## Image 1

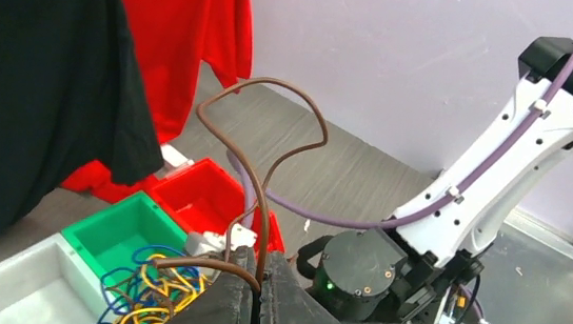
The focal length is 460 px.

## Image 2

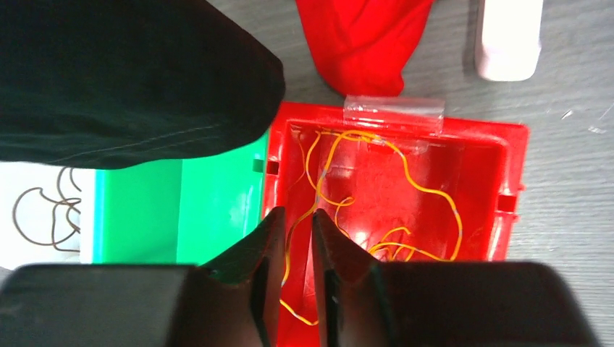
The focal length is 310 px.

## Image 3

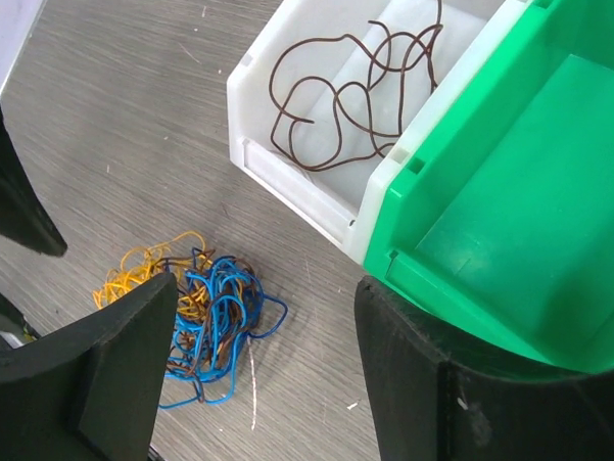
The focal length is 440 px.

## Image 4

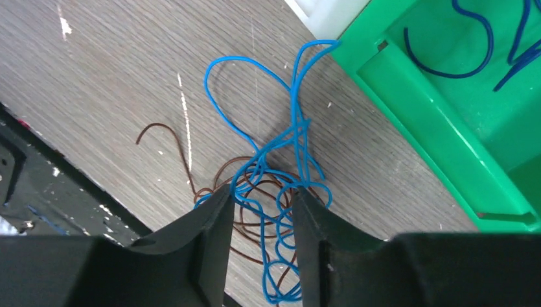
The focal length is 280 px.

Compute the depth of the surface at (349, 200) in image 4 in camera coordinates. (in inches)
Maybe 7.1 in.

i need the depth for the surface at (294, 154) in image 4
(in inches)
7.1 in from the camera.

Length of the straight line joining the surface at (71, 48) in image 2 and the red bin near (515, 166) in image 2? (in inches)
roughly 6.2 in

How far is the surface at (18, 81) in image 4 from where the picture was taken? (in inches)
Somewhere near 9.0 in.

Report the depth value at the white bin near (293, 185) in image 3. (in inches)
Estimated at 10.8 in.

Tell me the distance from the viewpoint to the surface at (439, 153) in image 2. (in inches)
Looks like 8.3 in.

